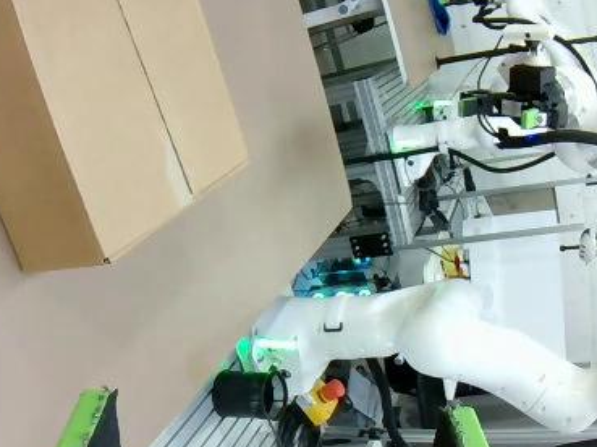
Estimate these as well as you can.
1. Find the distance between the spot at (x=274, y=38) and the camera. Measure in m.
approx. 0.948 m
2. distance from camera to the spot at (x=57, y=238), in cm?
approx. 43.5 cm
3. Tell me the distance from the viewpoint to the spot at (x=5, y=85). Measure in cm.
approx. 39.4 cm
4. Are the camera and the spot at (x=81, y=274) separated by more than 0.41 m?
yes
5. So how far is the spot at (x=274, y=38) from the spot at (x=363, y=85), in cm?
approx. 94.4 cm
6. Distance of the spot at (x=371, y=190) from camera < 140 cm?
no
